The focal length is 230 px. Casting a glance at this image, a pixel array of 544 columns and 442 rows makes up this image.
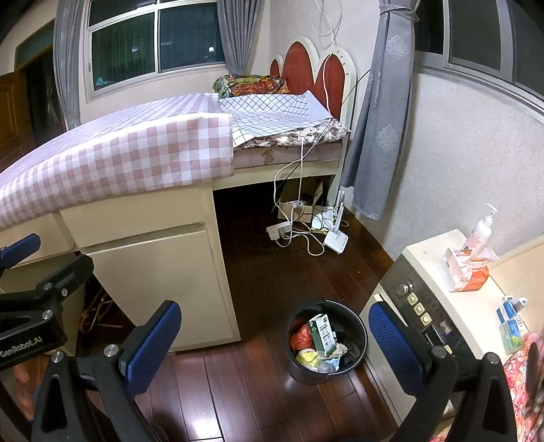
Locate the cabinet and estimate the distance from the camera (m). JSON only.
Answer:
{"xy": [429, 257], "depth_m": 0.477}

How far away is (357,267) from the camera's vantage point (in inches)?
41.28

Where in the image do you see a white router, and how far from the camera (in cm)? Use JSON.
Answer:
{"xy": [336, 240], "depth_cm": 115.0}

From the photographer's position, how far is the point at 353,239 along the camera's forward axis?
47.84 inches

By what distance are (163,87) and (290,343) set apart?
8.452 ft

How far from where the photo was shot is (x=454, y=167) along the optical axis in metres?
0.578

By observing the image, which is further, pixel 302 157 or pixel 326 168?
pixel 326 168

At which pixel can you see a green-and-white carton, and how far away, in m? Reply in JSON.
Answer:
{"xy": [322, 333], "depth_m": 0.593}

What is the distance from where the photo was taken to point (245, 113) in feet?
4.822

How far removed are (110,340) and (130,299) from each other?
1.731 feet

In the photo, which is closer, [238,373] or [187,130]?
[187,130]

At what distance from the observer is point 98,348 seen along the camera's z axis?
626mm

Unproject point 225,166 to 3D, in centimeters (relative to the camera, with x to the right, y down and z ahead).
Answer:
(-6.6, -7.8, 30.8)

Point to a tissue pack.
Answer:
(468, 269)

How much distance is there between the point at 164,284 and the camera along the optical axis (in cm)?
43.9

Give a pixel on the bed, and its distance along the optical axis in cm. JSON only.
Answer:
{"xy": [278, 119], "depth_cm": 125.7}

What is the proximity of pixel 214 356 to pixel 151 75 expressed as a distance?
2623mm

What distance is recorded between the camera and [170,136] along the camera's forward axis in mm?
271

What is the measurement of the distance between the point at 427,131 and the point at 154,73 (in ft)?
8.348

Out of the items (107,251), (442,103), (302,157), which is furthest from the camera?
(302,157)

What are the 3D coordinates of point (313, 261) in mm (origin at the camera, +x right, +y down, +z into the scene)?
(203, 197, 1081)

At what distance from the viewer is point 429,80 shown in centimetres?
56.4
